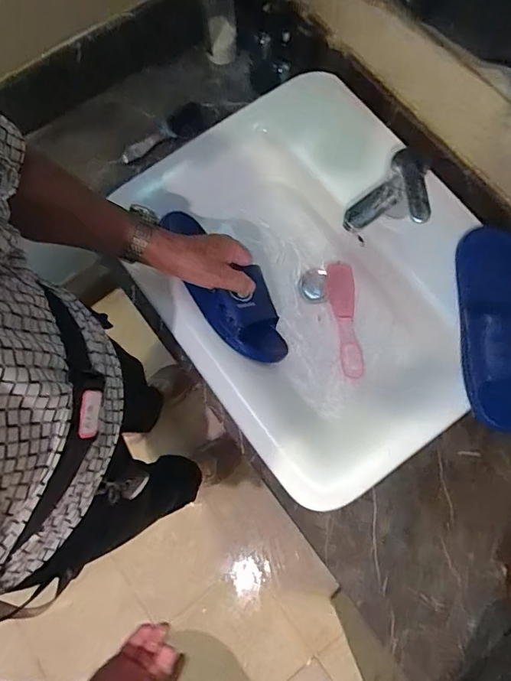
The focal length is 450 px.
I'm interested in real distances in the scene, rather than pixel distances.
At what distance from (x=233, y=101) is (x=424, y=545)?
80.9cm

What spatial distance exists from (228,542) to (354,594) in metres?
0.76

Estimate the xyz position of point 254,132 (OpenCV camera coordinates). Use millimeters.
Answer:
(-2, -312, 675)

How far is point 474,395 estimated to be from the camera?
0.54 meters

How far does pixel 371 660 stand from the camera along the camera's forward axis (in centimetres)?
113.9

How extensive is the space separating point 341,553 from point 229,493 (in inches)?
28.62

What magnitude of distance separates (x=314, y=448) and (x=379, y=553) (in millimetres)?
180

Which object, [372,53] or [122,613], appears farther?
[122,613]

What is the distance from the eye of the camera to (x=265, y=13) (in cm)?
70.1

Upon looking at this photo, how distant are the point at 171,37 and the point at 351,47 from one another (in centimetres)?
33.0

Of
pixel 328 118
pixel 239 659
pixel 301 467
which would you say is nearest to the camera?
pixel 301 467

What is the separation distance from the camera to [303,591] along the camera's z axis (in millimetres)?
1259

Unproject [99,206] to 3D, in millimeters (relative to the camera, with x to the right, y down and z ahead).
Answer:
(-169, -146, 489)

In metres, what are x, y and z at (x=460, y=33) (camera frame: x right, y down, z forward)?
(0.231, -0.345, 0.505)

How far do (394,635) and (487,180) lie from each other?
0.63m

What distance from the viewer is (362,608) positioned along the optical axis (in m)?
0.61

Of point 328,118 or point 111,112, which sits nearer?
point 328,118

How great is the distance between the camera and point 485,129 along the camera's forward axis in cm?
59.1

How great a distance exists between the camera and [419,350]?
2.093 feet

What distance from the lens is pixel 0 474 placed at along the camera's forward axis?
291mm

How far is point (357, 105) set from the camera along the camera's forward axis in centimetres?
67.8

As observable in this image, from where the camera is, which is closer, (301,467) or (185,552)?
(301,467)

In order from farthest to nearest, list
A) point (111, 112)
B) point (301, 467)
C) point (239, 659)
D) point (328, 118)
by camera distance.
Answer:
point (239, 659) > point (111, 112) > point (328, 118) > point (301, 467)
